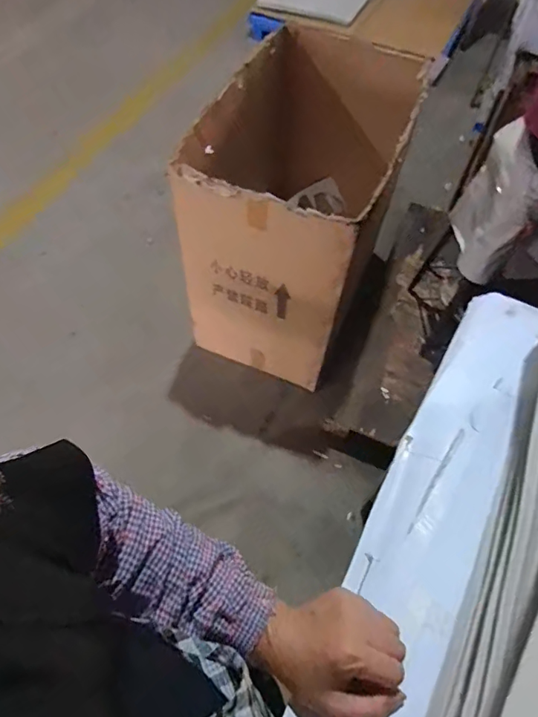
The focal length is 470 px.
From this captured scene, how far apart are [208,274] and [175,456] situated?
679mm

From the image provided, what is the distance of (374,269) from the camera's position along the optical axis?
2.19 m

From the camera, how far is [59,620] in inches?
13.27

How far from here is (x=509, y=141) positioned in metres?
1.12

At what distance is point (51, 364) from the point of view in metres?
1.75

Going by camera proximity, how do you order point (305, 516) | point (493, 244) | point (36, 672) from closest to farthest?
point (36, 672)
point (493, 244)
point (305, 516)

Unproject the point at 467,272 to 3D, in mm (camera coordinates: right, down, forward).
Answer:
(548, -237, 1307)

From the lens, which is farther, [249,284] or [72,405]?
[72,405]

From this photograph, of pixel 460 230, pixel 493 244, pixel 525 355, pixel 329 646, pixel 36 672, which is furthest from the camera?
pixel 460 230

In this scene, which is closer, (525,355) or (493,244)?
(525,355)

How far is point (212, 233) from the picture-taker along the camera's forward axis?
120.7 cm

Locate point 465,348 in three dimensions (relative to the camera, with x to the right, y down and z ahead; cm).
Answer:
(25.7, -1.3, 61.9)

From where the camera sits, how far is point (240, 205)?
109.3 centimetres

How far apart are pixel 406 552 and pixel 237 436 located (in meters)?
1.20

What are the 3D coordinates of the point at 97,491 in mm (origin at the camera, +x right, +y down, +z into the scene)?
(-129, 101, 357)

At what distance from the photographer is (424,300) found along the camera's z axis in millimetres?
1775

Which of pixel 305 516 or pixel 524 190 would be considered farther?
pixel 305 516

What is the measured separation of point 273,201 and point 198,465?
0.96 m

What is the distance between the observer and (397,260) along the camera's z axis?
79.00 inches

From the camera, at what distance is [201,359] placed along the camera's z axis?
1.68m

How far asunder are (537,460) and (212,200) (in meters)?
0.86

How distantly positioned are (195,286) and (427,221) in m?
1.08

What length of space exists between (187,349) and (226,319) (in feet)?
0.78
